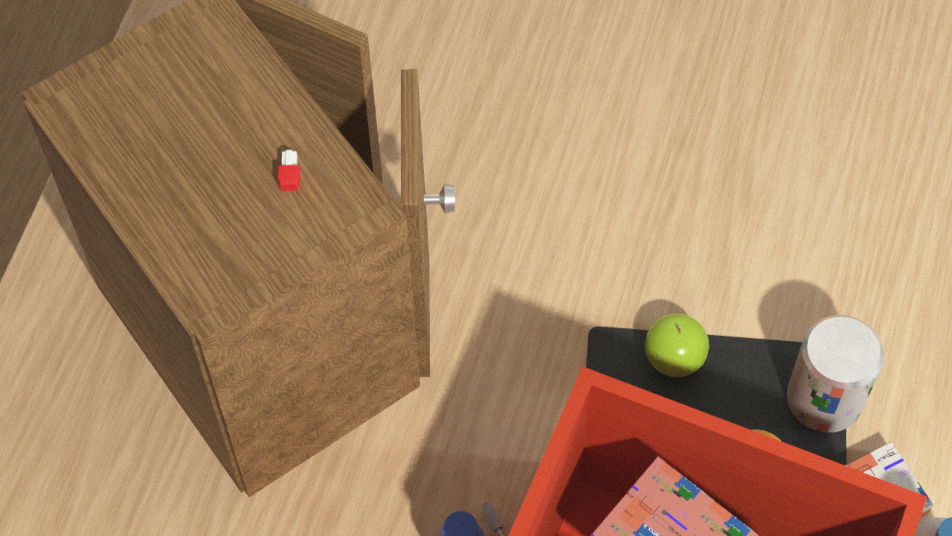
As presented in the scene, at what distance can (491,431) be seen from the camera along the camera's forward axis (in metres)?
1.797

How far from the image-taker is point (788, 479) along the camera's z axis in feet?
5.175

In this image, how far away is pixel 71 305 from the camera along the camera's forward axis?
73.35 inches

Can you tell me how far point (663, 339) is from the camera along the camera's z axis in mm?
1781

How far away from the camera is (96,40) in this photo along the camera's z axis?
277.3 cm

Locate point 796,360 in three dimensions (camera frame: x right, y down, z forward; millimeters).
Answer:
(298, 86, 1749)

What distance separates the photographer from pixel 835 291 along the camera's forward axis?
1.864 m

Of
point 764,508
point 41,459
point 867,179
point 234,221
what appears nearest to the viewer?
point 234,221

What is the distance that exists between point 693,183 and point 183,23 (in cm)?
58.0

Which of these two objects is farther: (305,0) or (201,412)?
(305,0)

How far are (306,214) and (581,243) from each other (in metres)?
0.443

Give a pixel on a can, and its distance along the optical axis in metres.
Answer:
[834,373], 1.700 metres

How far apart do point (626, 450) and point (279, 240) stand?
37.5 cm

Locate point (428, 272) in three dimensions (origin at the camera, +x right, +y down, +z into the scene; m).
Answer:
(-0.046, 0.004, 1.817)

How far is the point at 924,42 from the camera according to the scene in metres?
2.002

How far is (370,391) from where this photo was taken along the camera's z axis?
1.754m

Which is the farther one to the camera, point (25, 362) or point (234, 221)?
point (25, 362)

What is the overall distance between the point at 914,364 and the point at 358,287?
0.586 meters
